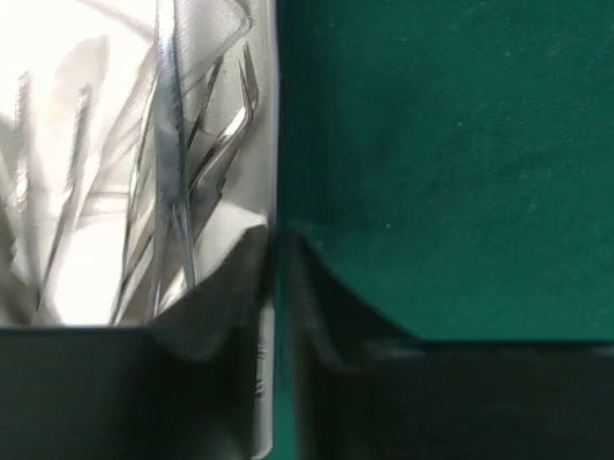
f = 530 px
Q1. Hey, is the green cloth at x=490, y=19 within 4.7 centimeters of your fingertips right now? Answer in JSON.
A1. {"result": false}

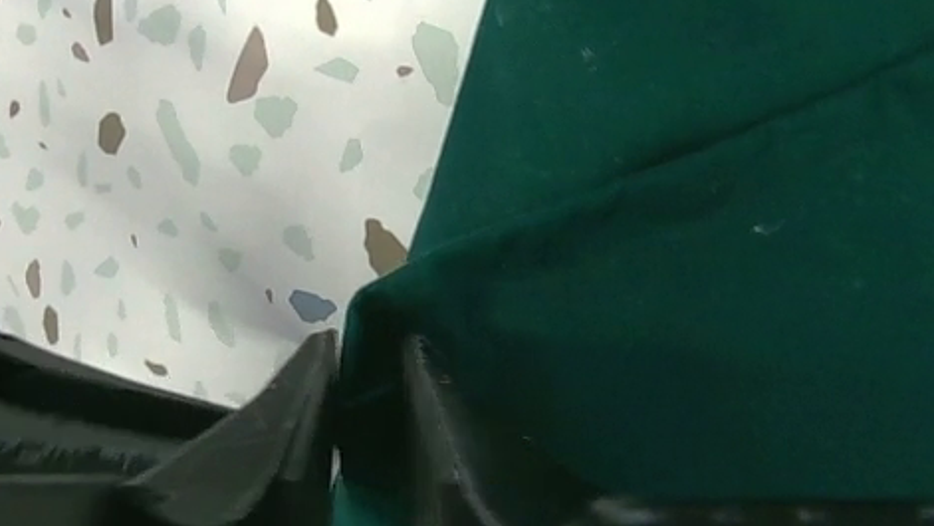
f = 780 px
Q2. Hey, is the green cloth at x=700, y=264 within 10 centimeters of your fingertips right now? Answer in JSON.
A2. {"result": true}

